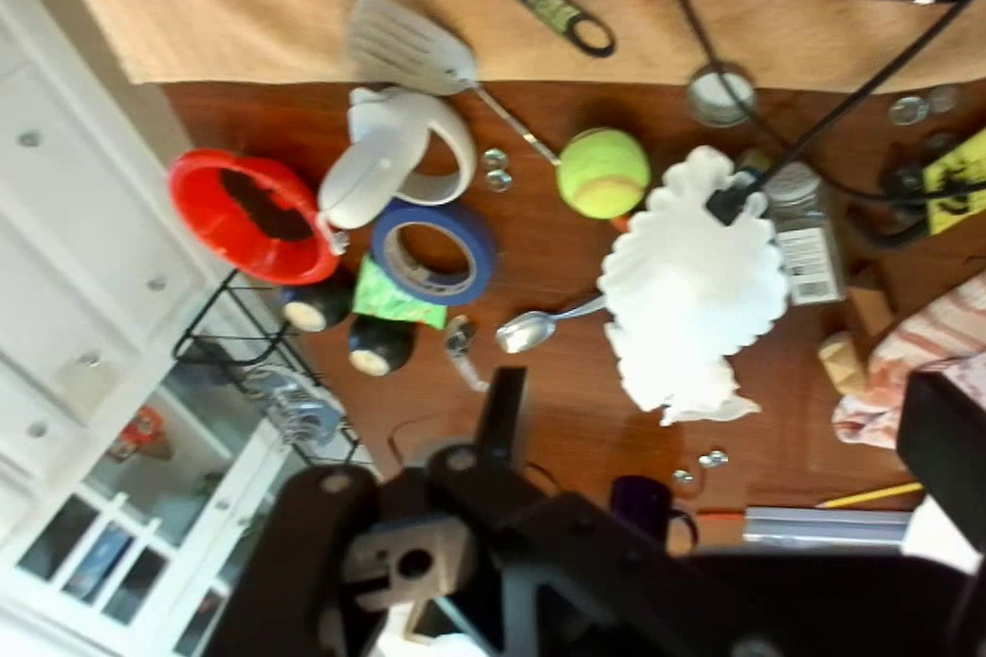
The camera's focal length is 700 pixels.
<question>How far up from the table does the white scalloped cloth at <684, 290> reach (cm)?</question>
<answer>6.9</answer>
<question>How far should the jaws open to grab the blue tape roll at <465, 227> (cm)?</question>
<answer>11.0</answer>
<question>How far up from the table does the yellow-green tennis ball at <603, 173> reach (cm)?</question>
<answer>5.7</answer>
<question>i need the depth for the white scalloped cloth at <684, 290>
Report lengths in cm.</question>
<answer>53.3</answer>
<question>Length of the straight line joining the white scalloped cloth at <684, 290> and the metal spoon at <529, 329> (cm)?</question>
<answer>19.9</answer>
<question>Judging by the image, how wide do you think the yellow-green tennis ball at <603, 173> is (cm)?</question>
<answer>6.4</answer>
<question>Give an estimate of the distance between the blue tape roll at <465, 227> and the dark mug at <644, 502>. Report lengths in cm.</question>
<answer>46.1</answer>
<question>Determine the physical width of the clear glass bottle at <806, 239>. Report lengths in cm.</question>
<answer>3.9</answer>
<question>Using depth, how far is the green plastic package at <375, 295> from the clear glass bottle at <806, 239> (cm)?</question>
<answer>40.5</answer>
